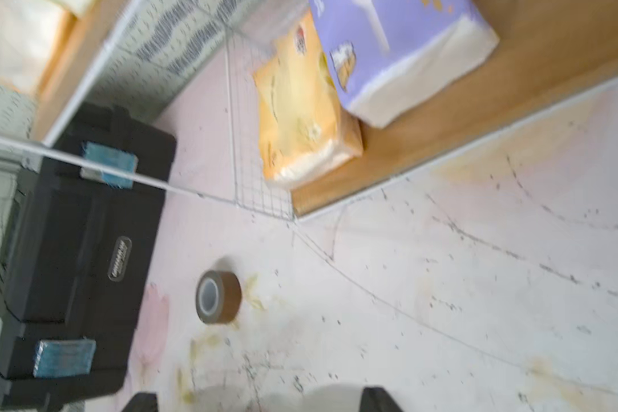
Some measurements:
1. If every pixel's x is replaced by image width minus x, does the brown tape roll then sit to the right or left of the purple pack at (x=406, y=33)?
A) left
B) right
B)
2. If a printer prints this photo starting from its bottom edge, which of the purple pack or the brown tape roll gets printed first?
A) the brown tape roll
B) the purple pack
A)
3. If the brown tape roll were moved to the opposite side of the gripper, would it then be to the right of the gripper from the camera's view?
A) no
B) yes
B)
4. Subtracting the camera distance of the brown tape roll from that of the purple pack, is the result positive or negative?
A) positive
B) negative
B)
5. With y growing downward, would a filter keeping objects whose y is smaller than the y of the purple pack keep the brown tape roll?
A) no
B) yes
A)
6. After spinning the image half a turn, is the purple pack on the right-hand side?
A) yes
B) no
B)
